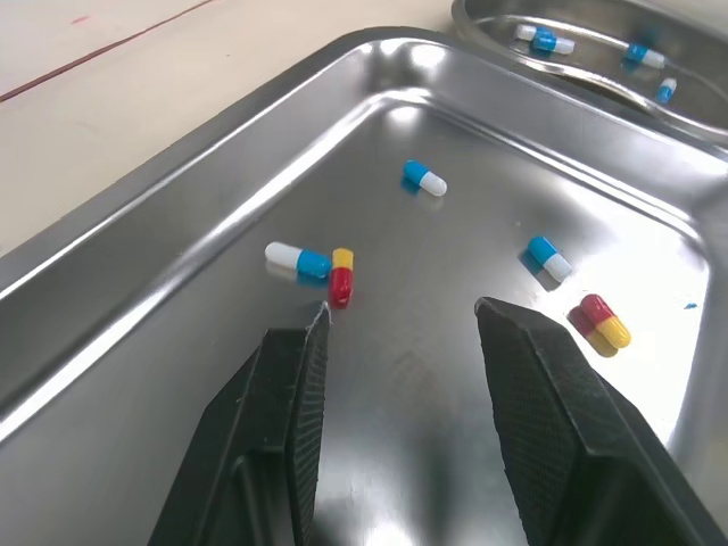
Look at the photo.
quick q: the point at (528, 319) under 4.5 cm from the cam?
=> nope
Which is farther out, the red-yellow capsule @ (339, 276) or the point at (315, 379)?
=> the red-yellow capsule @ (339, 276)
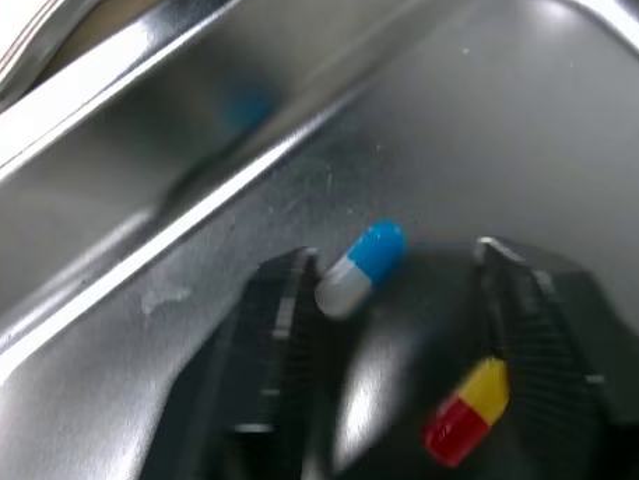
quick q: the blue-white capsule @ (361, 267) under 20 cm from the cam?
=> yep
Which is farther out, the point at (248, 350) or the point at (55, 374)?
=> the point at (55, 374)
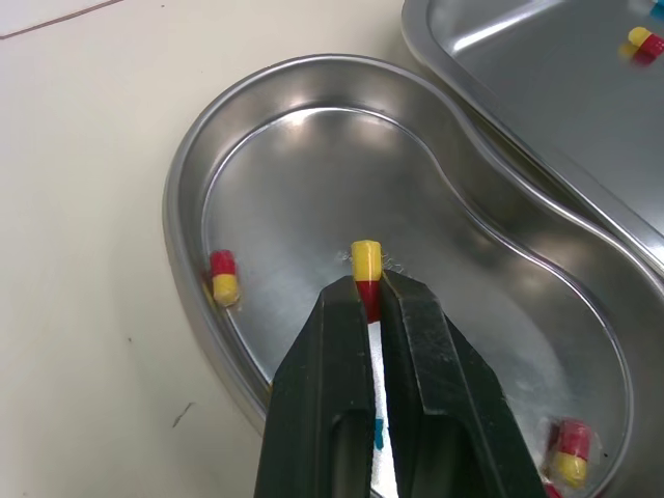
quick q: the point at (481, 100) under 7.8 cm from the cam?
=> nope
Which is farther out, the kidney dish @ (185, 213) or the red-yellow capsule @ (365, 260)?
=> the kidney dish
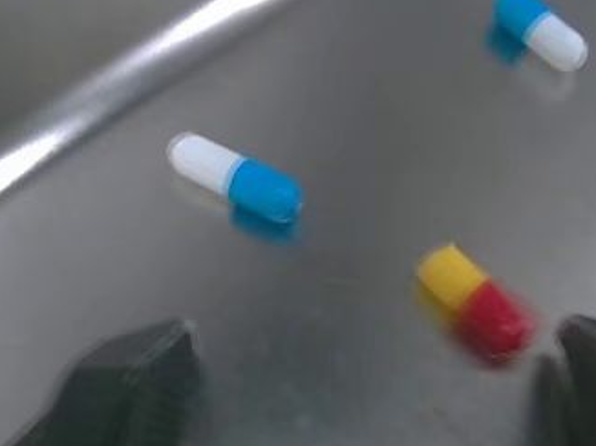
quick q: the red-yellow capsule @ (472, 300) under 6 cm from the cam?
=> nope
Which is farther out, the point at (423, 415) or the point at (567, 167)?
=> the point at (567, 167)
